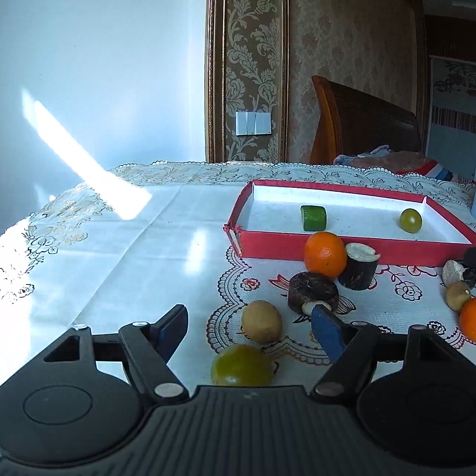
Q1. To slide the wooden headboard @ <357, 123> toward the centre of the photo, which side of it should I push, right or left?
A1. right

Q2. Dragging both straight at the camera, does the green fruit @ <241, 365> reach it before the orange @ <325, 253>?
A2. yes

